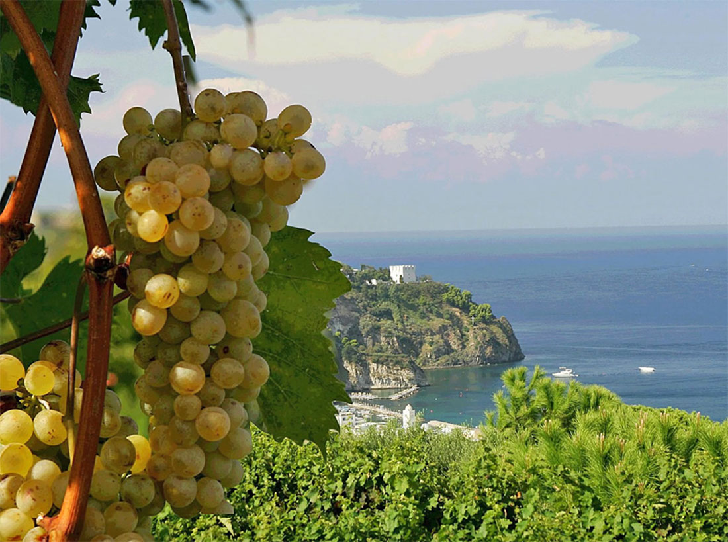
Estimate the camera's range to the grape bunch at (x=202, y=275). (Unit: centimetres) about 57.1 centimetres
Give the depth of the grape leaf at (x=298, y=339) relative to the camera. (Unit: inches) about 28.9 inches
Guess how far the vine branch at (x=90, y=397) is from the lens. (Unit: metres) about 0.520 metres
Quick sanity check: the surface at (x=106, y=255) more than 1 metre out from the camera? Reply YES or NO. NO
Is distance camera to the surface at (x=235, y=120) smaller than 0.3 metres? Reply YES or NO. NO
